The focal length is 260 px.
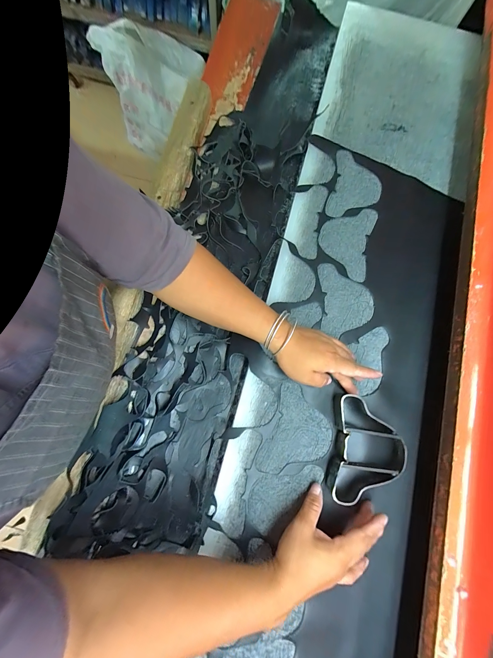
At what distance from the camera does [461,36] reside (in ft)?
1.598

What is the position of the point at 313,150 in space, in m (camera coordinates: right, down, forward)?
(0.123, -0.327, 0.466)

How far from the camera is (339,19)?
0.538m

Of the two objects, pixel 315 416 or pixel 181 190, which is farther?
pixel 181 190

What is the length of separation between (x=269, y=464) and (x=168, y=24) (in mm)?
1663

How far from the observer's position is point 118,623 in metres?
0.236

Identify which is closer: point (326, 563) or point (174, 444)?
point (326, 563)

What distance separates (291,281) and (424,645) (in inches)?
18.89

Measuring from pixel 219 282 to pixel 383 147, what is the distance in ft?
1.393

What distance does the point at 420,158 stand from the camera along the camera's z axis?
47.6 centimetres

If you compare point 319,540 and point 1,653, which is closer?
point 1,653

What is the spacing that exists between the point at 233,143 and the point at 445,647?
74.8cm

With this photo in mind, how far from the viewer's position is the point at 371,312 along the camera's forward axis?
1.381 ft

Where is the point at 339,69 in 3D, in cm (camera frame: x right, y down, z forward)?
(17.6, -49.1, 48.4)

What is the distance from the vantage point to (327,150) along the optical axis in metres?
0.469

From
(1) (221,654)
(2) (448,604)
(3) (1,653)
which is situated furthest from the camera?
(1) (221,654)

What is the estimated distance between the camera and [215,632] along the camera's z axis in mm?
255

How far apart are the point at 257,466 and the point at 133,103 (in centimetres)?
147.6

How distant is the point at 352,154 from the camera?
46.8 cm

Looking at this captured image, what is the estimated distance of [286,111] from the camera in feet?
1.694

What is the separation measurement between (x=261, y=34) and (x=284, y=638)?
3.146ft

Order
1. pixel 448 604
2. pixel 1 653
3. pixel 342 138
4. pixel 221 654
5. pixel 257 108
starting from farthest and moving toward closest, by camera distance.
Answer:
pixel 257 108 → pixel 342 138 → pixel 221 654 → pixel 448 604 → pixel 1 653

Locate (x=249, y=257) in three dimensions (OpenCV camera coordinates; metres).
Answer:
(0.005, -0.129, 0.459)
